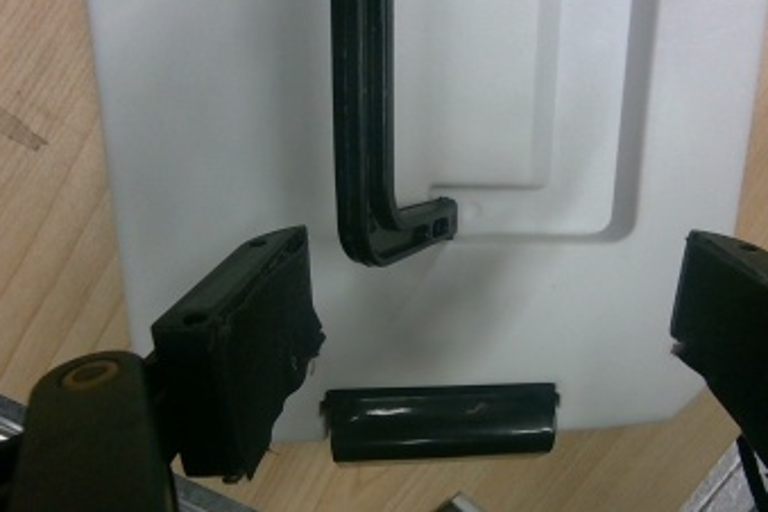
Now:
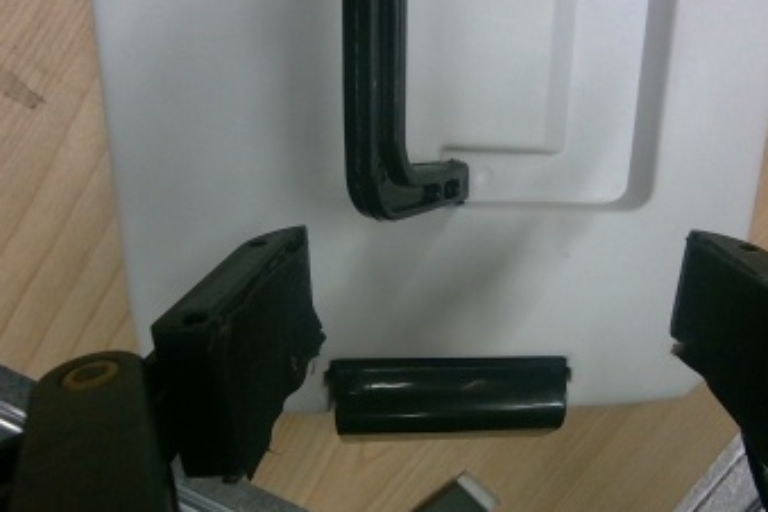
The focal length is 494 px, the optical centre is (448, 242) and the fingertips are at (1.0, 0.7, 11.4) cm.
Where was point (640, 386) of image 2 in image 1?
[627, 409]
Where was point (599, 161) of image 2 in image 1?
[583, 193]
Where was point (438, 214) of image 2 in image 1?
[428, 251]
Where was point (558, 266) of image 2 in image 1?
[546, 296]
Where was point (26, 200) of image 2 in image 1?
[29, 238]
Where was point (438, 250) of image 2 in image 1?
[429, 284]
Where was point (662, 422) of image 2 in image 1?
[651, 443]
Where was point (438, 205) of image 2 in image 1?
[428, 244]
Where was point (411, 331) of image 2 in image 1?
[406, 361]
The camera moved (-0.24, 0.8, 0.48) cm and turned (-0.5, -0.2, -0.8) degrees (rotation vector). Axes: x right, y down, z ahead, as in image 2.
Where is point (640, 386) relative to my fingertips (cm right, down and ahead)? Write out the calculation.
Same point in image 1: (627, 409)
Lens distortion: small
With the camera's turn undone = (627, 409) rotated by (0.5, 0.2, 0.8) degrees = (626, 407)
Disparity in y = 407 − 386 = 21 px
Pixels from centre = 407 − 242 = 165 px
Depth = (focal length × move down − pixels from centre × move ahead) / disparity = (494 × 0.8 − 165 × 0.48) / 21 = (395.2 − 79.2) / 21 = 316 / 21 = 15.0 cm
Right of the camera = (x − centre x) × depth / focal length = (640 − 448) × 15.0 / 494 = 5.8 cm
Down from the camera = (y − centre y) × depth / focal length = (386 − 242) × 15.0 / 494 = 4.4 cm
Offset = (right, down, depth) − fingertips = (5.8, 4.4, 15.0) − (1.0, 0.7, 11.4) = (4.8, 3.7, 3.6) cm
Is that point where the fingertips would close? no
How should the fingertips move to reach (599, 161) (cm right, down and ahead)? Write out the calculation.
Same point in image 1: (583, 193)
Lens distortion: small
With the camera's turn undone = (583, 193) rotated by (0.5, 0.2, 0.8) degrees = (586, 190)
Disparity in y = 190 − 161 = 29 px
Pixels from centre = 190 − 242 = -52 px
Depth = (focal length × move down − pixels from centre × move ahead) / disparity = (494 × 0.8 − (-52) × 0.48) / 29 = (395.2 − (-24.96)) / 29 = 420.16 / 29 = 14.5 cm
Right of the camera = (x − centre x) × depth / focal length = (599 − 448) × 14.5 / 494 = 4.4 cm
Down from the camera = (y − centre y) × depth / focal length = (161 − 242) × 14.5 / 494 = -2.4 cm
Offset = (right, down, depth) − fingertips = (4.4, -2.4, 14.5) − (1.0, 0.7, 11.4) = (3.4, -3.1, 3.1) cm
Is that point where the fingertips would close? no
